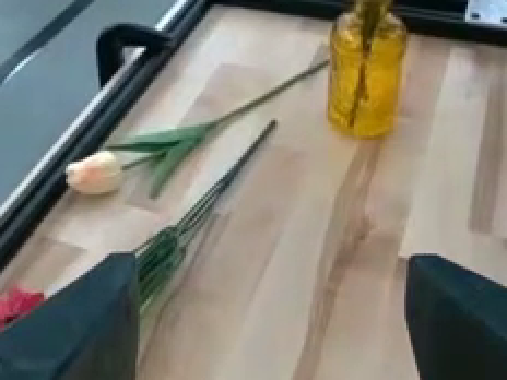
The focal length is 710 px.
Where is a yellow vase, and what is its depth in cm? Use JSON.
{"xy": [368, 31], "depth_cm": 58.0}
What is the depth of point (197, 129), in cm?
63.3
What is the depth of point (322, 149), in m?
0.616
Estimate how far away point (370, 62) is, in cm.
58.6
